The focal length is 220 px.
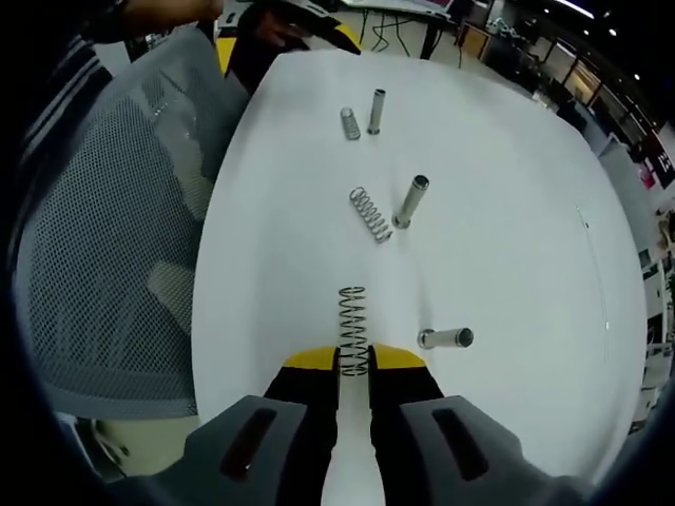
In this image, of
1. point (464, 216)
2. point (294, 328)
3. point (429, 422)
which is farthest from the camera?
point (464, 216)

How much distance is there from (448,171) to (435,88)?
0.24m

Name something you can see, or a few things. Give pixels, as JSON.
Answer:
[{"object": "grey mesh chair", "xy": [127, 244]}]

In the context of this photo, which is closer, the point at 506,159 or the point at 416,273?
the point at 416,273

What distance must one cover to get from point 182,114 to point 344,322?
291 mm

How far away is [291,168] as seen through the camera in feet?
0.70

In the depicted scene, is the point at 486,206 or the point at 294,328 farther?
the point at 486,206

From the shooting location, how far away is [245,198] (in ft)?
0.65

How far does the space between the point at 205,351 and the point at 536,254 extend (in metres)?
0.35

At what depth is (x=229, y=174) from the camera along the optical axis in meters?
0.21

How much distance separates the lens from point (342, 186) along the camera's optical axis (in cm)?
20.8

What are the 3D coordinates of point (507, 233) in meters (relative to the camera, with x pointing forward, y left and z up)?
(0.202, -0.179, 0.018)

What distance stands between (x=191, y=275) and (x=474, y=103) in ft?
1.76

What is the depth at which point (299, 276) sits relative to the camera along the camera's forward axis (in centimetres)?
17.2

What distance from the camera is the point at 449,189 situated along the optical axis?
217 millimetres

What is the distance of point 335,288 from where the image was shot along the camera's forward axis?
0.559ft

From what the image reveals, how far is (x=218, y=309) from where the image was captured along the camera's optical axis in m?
0.16

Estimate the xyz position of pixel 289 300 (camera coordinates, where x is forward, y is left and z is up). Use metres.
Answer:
(0.165, 0.044, -0.040)
